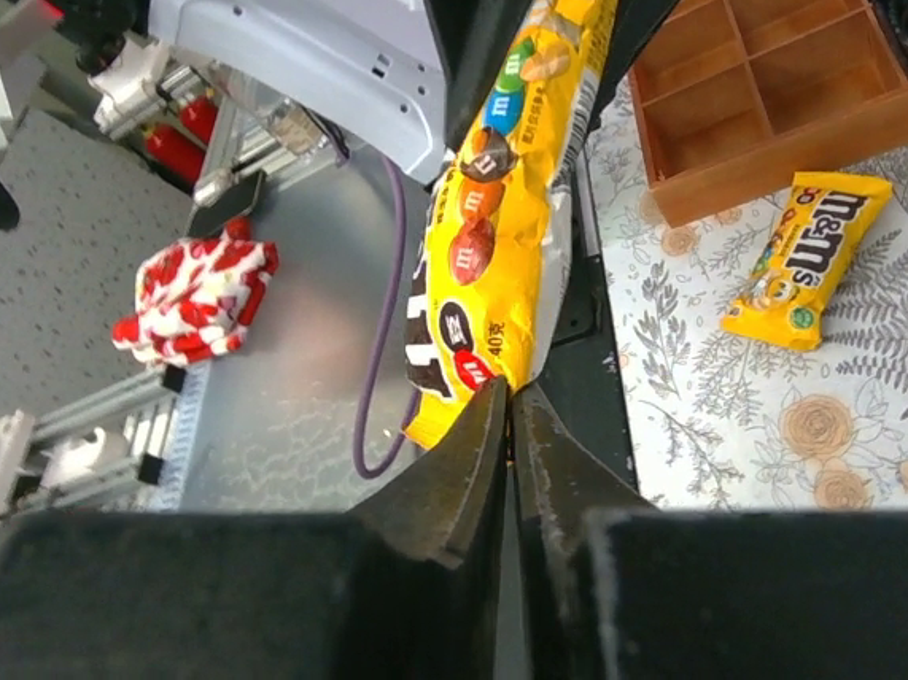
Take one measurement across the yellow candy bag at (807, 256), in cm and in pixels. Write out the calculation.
Real span ≈ 5.0 cm
Endpoints: (770, 238), (843, 274)
Span in the image = sqrt((843 - 770)^2 + (274 - 238)^2) = 81 px
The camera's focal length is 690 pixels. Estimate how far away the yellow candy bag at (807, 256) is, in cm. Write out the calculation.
Distance from the camera = focal length * real span / span in the image = 690 * 5.0 / 81 = 42.6 cm
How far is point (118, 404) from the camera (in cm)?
78.2
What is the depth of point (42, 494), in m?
0.766
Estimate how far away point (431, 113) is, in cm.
43.7
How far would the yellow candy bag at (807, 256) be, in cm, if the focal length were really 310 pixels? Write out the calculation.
Distance from the camera = focal length * real span / span in the image = 310 * 5.0 / 81 = 19.1 cm
